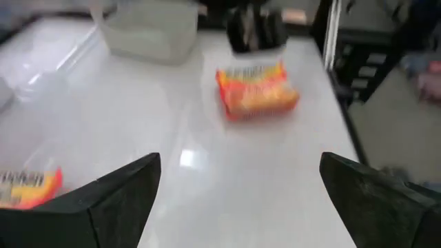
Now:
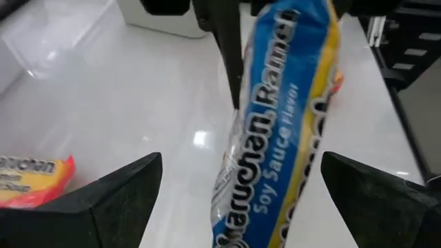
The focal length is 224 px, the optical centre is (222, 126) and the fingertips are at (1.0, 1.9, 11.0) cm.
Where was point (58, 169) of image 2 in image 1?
[46, 182]
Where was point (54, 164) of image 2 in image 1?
[42, 178]
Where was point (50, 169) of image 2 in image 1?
[39, 183]
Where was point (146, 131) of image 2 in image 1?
[132, 147]
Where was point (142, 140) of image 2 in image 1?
[129, 155]
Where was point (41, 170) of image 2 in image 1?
[31, 184]
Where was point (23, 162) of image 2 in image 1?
[14, 176]
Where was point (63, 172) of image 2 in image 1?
[51, 184]
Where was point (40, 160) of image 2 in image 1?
[31, 175]
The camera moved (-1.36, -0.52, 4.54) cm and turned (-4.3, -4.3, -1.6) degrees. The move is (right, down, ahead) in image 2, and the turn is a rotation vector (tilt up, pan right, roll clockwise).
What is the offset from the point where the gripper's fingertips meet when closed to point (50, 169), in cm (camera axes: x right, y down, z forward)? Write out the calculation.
In image 1: (39, 183)
Lens distortion: small
With the camera's turn undone = (39, 183) rotated by (4.3, 4.3, 1.6) degrees = (67, 158)
Disparity in x = 67 - 50 = 17 px
Pixels from centre = 67 - 222 = -155 px
Depth = (focal length × move right - pixels from centre × move ahead) / disparity = (224 × (-1.36) - (-155) × 4.54) / 17 = (-304.64 - (-703.7)) / 17 = 399.06 / 17 = 23.5 cm
Right of the camera ≈ -18.3 cm
Down from the camera ≈ 4.7 cm
Offset = (right, down, depth) - fingertips = (-18.3, 4.7, 23.5) - (1.0, 1.9, 11.0) = (-19.3, 2.8, 12.5) cm
Is that point where the fingertips would close? no
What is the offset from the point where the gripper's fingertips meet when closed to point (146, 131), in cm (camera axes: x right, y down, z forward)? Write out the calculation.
In image 1: (132, 147)
Lens distortion: small
With the camera's turn undone = (132, 147) rotated by (4.3, 4.3, 1.6) degrees = (151, 128)
Disparity in x = 151 - 146 = 5 px, too small to triangulate
Depth by eye ≈ 30.3 cm
Right of the camera = (x - centre x) × depth / focal length = (146 - 222) × 30.3 / 224 = -10.3 cm
Down from the camera = (y - centre y) × depth / focal length = (131 - 126) × 30.3 / 224 = 0.7 cm
Offset = (right, down, depth) - fingertips = (-10.3, 0.7, 30.3) - (1.0, 1.9, 11.0) = (-11.3, -1.2, 19.3) cm
Is that point where the fingertips would close? no
